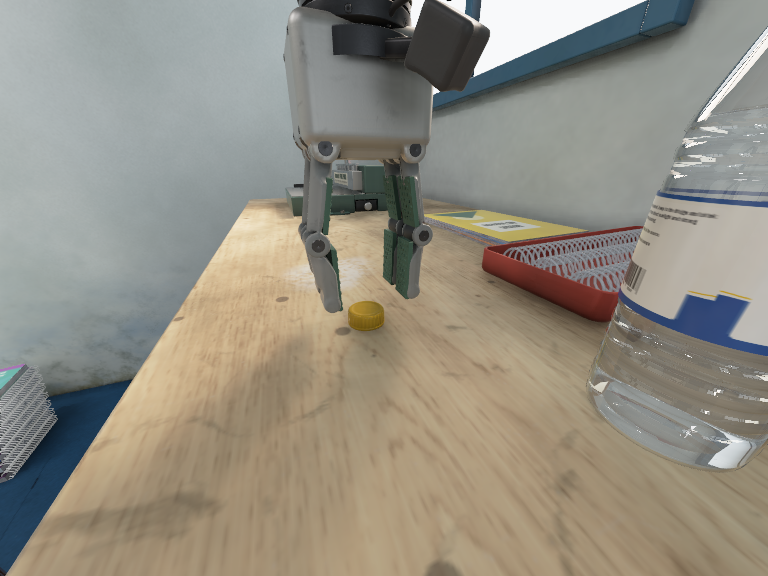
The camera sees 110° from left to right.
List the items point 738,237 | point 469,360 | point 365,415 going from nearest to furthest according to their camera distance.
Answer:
1. point 738,237
2. point 365,415
3. point 469,360

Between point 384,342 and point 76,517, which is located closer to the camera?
point 76,517

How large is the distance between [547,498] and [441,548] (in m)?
0.048

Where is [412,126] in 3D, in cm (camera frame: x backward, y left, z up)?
(-16.1, -1.7, 9.6)

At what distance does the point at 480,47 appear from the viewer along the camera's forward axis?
0.113 m

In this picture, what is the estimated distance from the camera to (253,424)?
14.2 centimetres

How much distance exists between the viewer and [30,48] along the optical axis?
875mm

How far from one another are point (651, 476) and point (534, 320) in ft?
0.427

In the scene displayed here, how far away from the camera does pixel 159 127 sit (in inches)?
41.49

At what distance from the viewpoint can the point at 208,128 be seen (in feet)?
3.631

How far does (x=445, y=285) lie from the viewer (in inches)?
11.99

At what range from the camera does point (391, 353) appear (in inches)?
7.67

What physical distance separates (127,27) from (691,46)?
1.527 meters

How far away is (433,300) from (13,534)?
144.4cm

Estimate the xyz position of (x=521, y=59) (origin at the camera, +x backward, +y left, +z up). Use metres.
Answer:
(-0.588, -0.298, 0.496)

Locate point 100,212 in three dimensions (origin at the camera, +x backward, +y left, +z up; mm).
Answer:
(-1088, 1139, 303)

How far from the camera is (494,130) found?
2.398ft

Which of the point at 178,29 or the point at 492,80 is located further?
the point at 178,29

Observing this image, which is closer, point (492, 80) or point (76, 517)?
point (76, 517)

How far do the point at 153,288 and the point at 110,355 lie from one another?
405 mm

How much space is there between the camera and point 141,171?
108.4cm

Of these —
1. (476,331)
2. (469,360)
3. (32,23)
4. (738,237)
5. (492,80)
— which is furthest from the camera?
(32,23)

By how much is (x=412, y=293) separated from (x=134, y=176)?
4.643 ft
